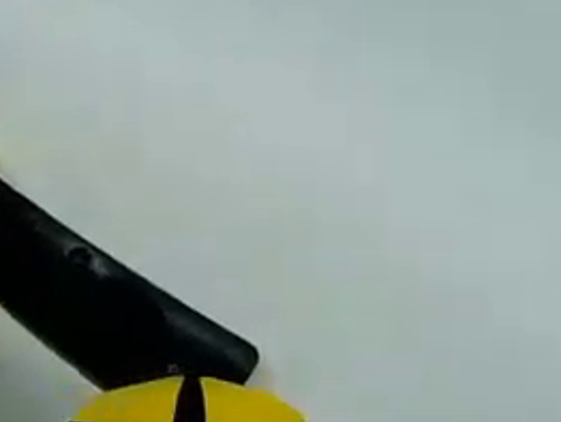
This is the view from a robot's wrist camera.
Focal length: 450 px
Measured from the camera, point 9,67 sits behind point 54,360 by 3.2 cm.
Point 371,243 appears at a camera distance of 14.9 cm.
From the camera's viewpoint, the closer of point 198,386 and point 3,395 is point 198,386.
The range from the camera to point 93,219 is 15.4 cm.
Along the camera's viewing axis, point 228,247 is 15.1 cm out.
